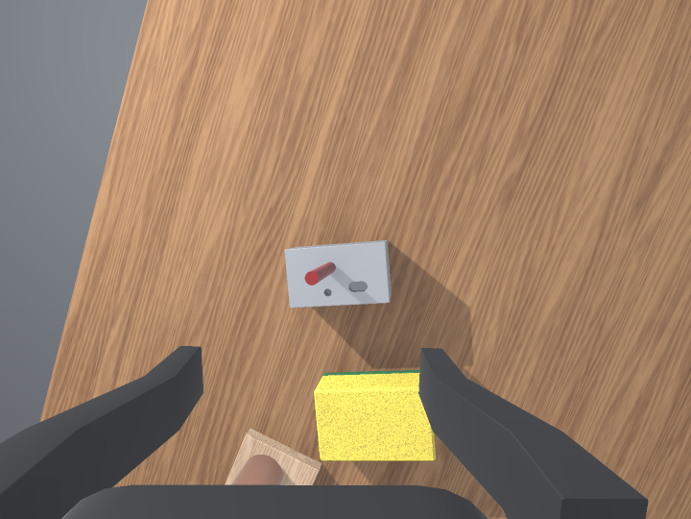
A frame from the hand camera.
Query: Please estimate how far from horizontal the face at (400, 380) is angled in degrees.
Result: 90
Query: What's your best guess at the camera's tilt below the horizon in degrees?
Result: 80
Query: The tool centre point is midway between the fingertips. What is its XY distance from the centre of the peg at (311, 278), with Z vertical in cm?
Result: 3.0
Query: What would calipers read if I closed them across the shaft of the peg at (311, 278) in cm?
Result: 0.8
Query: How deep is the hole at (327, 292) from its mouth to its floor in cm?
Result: 1.0
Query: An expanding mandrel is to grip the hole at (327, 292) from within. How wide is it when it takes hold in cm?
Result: 0.6
